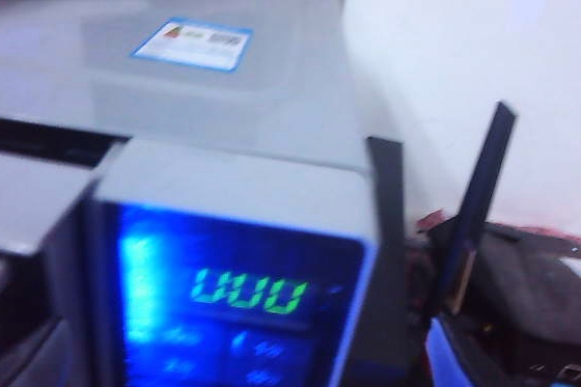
Does aligning the hand with the blue-edged sticker seen at (188, 42) involve moving right?
no
How far forward until the jaws are level with the blue-edged sticker seen at (188, 42)?
~17.1 cm
